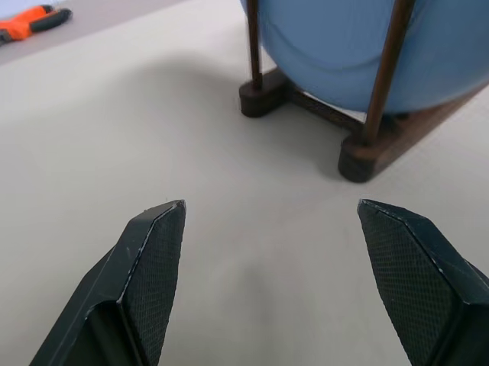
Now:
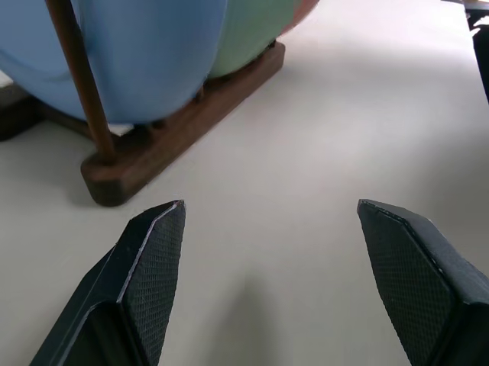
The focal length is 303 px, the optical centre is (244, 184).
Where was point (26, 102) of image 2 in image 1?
[282, 86]
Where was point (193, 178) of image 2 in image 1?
[432, 168]
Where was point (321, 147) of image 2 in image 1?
out of view
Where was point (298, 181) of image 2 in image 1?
out of view
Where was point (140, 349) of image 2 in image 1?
on the gripper
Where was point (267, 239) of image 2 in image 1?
out of view
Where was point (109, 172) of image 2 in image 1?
[366, 152]
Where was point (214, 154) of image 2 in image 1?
[449, 149]
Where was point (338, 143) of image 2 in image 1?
out of view
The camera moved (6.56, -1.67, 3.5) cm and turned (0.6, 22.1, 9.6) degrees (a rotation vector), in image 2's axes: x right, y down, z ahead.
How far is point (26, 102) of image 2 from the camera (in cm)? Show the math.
Same point in image 1: (282, 86)
Lens distortion: small
With the camera's turn undone = (282, 86) rotated by (-0.6, -22.1, -9.6) degrees = (146, 91)
Shift in x = 146 − 26 = 120 px
Pixels from centre = 146 − 244 = -98 px
Depth = (focal length × move right − pixels from centre × move ahead) / shift = (303 × 6.56 − (-98) × 3.5) / 120 = (1987.68 − (-343)) / 120 = 2330.68 / 120 = 19.4 cm
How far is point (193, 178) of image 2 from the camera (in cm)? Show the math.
Same point in image 1: (432, 168)
Lens distortion: small
With the camera's turn undone = (432, 168) rotated by (-0.6, -22.1, -9.6) degrees = (292, 155)
Shift in x = 292 − 193 = 99 px
Pixels from centre = 292 − 244 = 48 px
Depth = (focal length × move right − pixels from centre × move ahead) / shift = (303 × 6.56 − 48 × 3.5) / 99 = (1987.68 − 168) / 99 = 1819.68 / 99 = 18.4 cm
